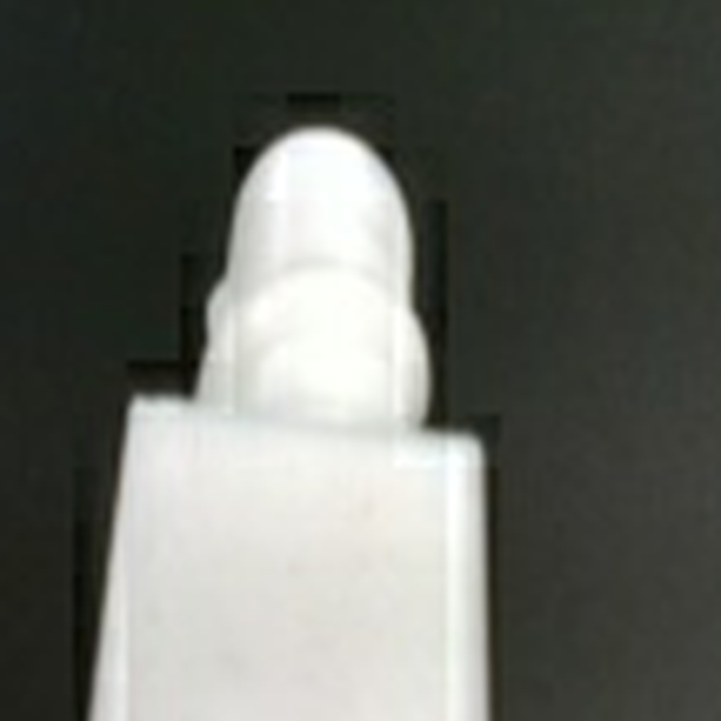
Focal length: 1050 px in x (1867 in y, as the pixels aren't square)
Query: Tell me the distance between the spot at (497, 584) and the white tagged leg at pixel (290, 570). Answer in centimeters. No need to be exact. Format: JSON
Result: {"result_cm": 4}
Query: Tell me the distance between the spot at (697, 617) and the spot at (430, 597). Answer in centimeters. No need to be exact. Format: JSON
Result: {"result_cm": 5}
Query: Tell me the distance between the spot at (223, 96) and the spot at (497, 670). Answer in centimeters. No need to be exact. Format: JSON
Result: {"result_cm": 6}
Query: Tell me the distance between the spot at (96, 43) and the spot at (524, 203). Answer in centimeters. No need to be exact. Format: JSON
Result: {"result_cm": 6}
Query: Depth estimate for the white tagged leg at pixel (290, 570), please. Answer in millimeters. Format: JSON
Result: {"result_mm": 87}
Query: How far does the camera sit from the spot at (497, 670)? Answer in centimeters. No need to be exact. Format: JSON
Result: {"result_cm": 12}
